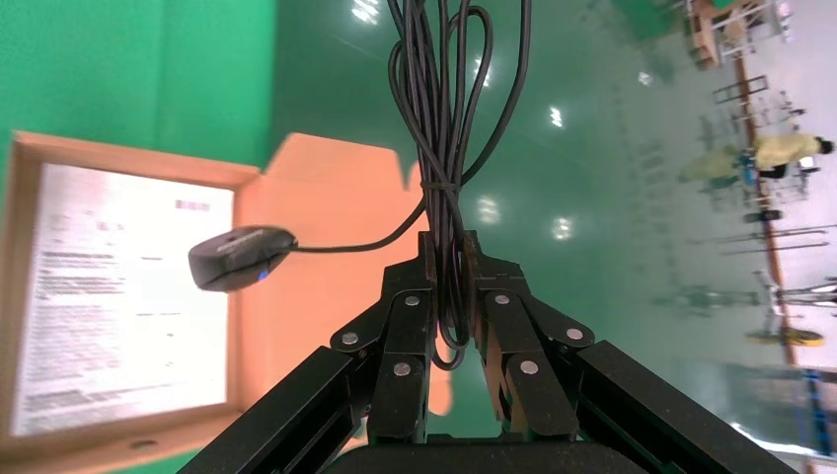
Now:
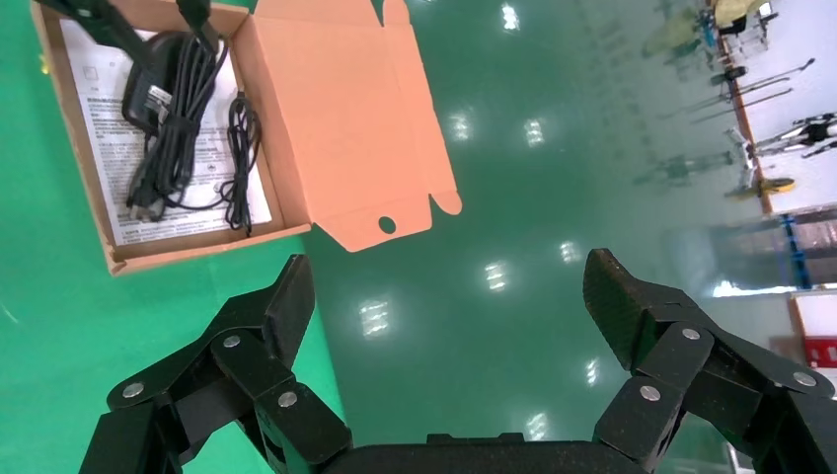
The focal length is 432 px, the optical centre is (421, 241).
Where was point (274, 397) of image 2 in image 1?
on the gripper
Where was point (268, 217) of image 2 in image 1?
[223, 398]
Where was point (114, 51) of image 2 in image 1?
[91, 202]
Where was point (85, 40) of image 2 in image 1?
[61, 190]
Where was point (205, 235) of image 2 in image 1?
[137, 421]
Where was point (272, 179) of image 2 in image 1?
[238, 351]
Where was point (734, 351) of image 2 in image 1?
on the gripper
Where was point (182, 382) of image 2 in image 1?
on the gripper
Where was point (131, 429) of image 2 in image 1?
on the gripper
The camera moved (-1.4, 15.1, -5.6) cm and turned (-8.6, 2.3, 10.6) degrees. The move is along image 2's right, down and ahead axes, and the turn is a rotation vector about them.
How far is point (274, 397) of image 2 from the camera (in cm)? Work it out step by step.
Match in image 1: it moves with the camera, so can't triangulate
Depth ~ 8.3 cm
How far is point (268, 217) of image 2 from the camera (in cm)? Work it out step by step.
Match in image 1: (223, 398)
Lens distortion: small
Corrected for the turn = (223, 398) rotated by (8.6, -2.3, -10.6) degrees = (237, 364)
Shift in y = 364 - 217 = 147 px
Pixels from centre = 364 - 241 = 123 px
Depth = (focal length * move down - pixels from centre * move ahead) / shift = (432 * 15.1 - 123 * (-5.6)) / 147 = (6523.2 - (-688.8)) / 147 = 7212 / 147 = 49.1 cm
